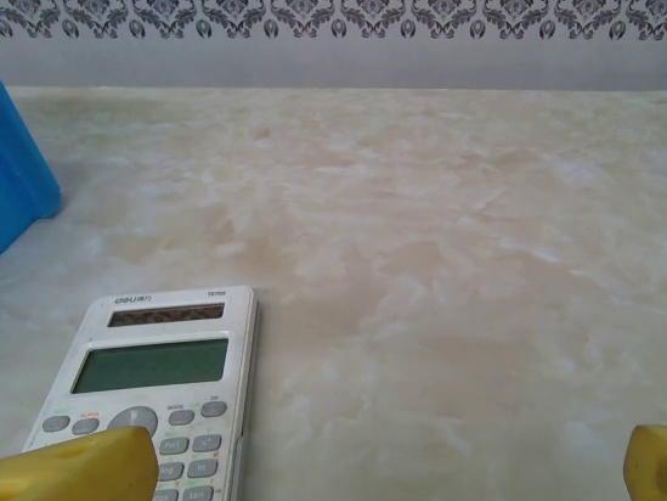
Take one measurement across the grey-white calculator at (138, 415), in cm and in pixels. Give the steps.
True span ≈ 8.1 cm
Opposite edges: (44, 404), (245, 428)
Apparent span = √((245 - 44)² + (428 - 404)²) = 202 px
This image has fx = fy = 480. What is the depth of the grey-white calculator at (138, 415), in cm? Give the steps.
Depth = focal length × true span / apparent span = 480 × 8.1 / 202 = 19.2 cm
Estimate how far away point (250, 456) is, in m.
0.183
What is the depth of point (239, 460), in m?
0.171
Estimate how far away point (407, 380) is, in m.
0.208
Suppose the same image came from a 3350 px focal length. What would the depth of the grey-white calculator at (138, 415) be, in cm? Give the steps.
Depth = focal length × true span / apparent span = 3350 × 8.1 / 202 = 134.3 cm
